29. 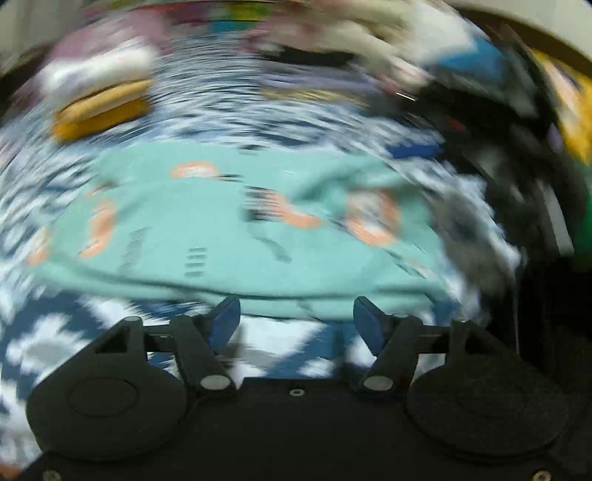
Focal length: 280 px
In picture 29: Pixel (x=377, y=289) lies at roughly 20.4 centimeters from the camera.
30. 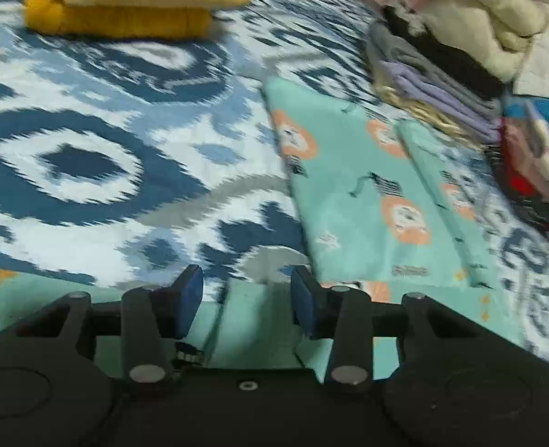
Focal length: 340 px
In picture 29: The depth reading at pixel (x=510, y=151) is 15.6 centimeters.
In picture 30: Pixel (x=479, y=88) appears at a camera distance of 44.3 centimeters.
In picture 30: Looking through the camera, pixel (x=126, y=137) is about 20.0 centimeters away.
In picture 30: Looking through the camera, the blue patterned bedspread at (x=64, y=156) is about 17.1 centimeters away.
